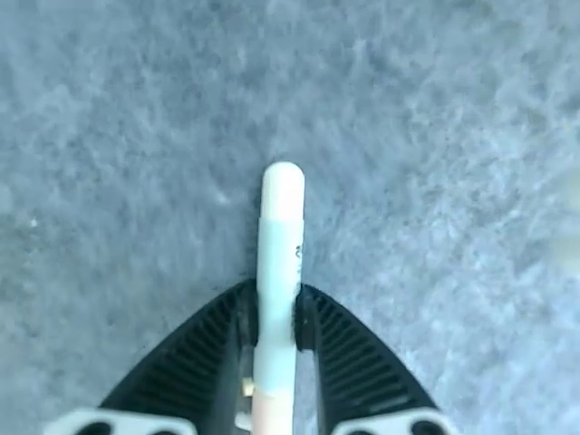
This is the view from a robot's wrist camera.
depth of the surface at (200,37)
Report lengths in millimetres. Somewhere near 102 mm.
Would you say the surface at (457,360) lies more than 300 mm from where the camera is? no
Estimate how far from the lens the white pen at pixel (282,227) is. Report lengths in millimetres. 107 mm or so.
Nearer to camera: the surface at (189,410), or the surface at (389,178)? The surface at (189,410) is nearer.
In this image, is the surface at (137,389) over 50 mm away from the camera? yes
